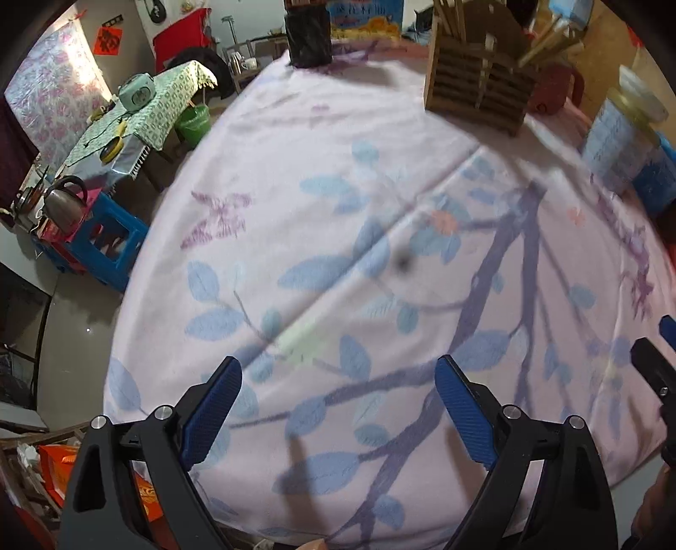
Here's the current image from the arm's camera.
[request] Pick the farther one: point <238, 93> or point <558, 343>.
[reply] Point <238, 93>.
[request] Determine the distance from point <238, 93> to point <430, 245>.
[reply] 93.3 inches.
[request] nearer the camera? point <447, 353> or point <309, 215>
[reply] Point <447, 353>.
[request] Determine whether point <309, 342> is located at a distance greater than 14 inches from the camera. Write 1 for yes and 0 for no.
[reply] 0
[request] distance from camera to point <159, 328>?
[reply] 6.5 inches.
